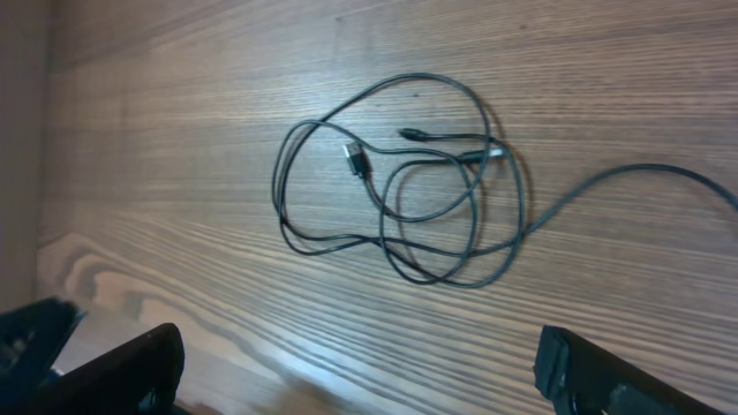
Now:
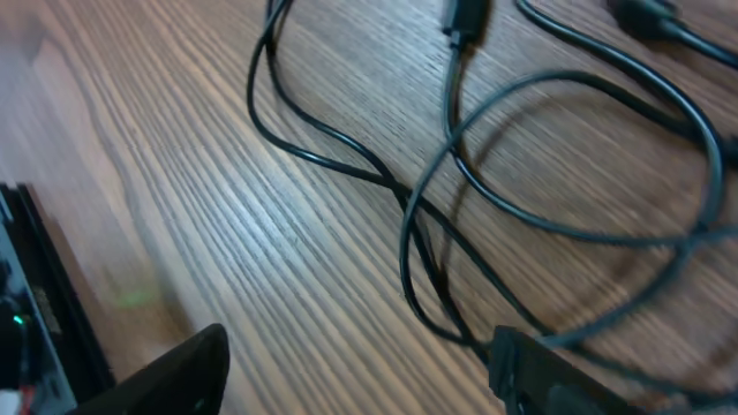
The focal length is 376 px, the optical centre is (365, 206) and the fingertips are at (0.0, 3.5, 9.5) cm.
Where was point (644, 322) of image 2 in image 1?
[487, 227]
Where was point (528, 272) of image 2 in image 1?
[442, 238]
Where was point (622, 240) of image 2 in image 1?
[455, 204]
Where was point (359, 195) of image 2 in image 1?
[362, 256]
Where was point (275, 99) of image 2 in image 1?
[300, 242]
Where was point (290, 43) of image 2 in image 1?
[293, 214]
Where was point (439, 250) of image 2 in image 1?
[406, 254]
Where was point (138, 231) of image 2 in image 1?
[261, 362]
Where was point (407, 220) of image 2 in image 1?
[385, 250]
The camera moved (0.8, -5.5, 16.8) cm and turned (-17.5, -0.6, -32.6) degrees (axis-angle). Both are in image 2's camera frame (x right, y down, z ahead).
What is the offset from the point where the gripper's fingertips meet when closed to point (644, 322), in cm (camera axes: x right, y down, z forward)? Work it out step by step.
Same point in image 1: (487, 227)
Lens distortion: small
Without the rotation = (487, 227) rotated by (17.5, 0.6, 32.6) degrees = (493, 182)
Shift in x = 493 − 644 = -151 px
Pixels from centre = 493 − 365 = 128 px
Depth = (focal length × move right − pixels from centre × move ahead) ÷ shift = (376 × 0.8 − 128 × 16.8) ÷ (-151) = (300.8 − 2150.4) ÷ (-151) = -1849.6 ÷ (-151) = 12.2 cm
Right of the camera ≈ 9.2 cm
Down from the camera ≈ 3.8 cm
Offset = (right, down, depth) − fingertips = (9.2, 3.8, 12.2) − (0.0, 3.5, 9.5) = (9.2, 0.3, 2.7) cm
Would the fingertips close on that exact spot? no
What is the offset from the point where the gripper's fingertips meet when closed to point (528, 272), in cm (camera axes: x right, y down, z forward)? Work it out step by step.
Same point in image 1: (442, 238)
Lens distortion: small
Without the rotation = (442, 238) rotated by (17.5, 0.6, 32.6) degrees = (449, 166)
Shift in y = 166 − 272 = -106 px
Pixels from centre = 166 − 206 = -40 px
Depth = (focal length × move down − pixels from centre × move ahead) ÷ shift = (376 × (-5.5) − (-40) × 16.8) ÷ (-106) = (-2068 − (-672)) ÷ (-106) = -1396 ÷ (-106) = 13.2 cm
Right of the camera = (x − centre x) × depth ÷ focal length = (528 − 365) × 13.2 ÷ 376 = 5.7 cm
Down from the camera = (y − centre y) × depth ÷ focal length = (272 − 206) × 13.2 ÷ 376 = 2.3 cm
Offset = (right, down, depth) − fingertips = (5.7, 2.3, 13.2) − (0.0, 3.5, 9.5) = (5.7, -1.2, 3.7) cm
Would the fingertips close on that exact spot? no
